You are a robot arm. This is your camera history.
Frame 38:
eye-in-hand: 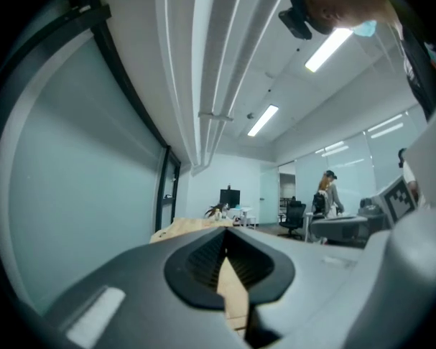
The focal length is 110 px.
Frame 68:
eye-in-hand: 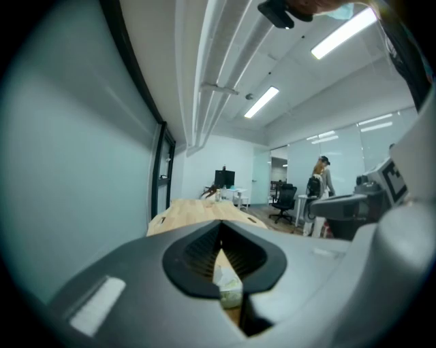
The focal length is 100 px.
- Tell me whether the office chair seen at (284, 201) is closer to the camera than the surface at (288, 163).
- Yes.
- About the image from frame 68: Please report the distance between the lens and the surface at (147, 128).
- Estimated at 1.0 meters.
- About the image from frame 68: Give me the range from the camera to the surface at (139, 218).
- Estimated at 0.9 meters.
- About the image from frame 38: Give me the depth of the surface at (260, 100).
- Looks like 2.4 meters.
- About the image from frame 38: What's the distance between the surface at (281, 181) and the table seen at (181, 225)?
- Straight line: 4.4 meters.
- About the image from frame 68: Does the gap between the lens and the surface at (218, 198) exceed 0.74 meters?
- Yes.
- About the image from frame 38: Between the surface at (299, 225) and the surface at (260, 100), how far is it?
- Roughly 3.4 meters in a straight line.
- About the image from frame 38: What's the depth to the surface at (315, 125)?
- 2.4 meters or so.
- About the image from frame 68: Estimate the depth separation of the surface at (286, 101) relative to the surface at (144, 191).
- 1.5 meters farther.
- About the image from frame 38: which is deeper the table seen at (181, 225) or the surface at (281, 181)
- It's the surface at (281, 181).
